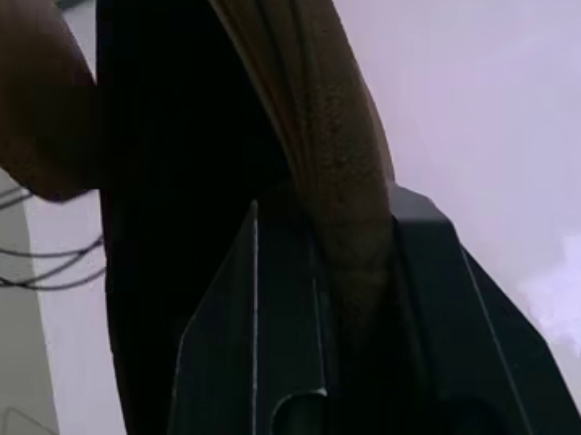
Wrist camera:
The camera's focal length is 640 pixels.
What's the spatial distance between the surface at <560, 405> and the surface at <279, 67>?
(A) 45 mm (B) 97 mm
A
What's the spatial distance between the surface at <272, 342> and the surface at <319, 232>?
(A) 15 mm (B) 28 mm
A
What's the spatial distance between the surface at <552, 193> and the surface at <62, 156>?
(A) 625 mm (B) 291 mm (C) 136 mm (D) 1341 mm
A
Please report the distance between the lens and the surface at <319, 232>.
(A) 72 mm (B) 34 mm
A
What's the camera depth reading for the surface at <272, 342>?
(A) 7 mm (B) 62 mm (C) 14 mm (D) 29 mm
B
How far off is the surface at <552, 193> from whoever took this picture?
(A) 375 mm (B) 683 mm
B
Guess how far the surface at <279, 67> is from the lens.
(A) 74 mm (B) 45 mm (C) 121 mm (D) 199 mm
A
